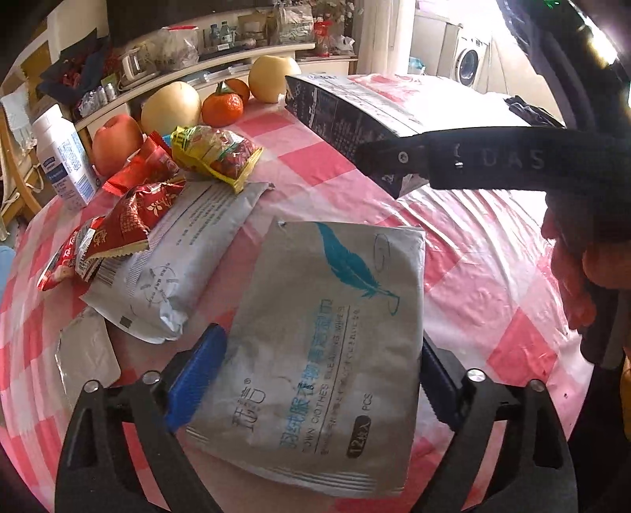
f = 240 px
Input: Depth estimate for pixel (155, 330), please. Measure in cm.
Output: 11 cm
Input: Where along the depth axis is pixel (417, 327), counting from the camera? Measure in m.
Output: 0.10 m
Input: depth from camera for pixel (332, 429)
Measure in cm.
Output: 8 cm
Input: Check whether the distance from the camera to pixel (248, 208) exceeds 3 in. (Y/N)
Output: Y
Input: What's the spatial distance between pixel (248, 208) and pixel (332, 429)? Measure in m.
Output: 0.14 m
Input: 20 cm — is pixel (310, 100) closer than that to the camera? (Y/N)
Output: Y
